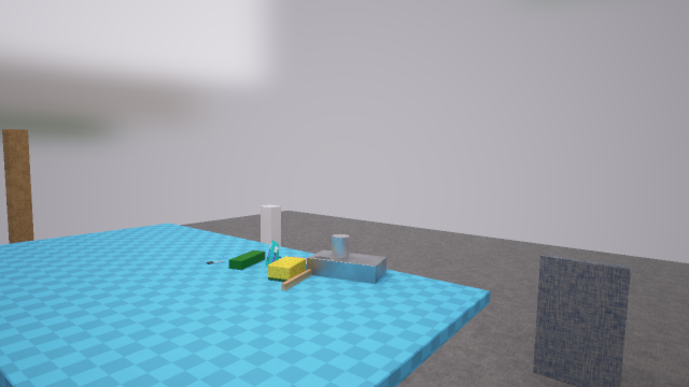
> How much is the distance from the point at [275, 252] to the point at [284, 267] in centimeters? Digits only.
12
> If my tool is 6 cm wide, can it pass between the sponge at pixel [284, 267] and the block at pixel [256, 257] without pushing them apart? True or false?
true
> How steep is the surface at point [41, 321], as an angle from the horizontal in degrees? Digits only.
0
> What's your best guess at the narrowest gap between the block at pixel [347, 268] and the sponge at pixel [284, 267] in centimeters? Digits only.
1
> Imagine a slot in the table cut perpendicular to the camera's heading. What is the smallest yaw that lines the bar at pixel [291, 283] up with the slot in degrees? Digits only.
67
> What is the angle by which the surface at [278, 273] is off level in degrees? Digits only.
90
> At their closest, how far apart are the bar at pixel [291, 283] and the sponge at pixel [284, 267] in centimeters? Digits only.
1
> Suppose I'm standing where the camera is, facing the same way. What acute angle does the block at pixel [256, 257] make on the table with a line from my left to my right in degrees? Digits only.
71
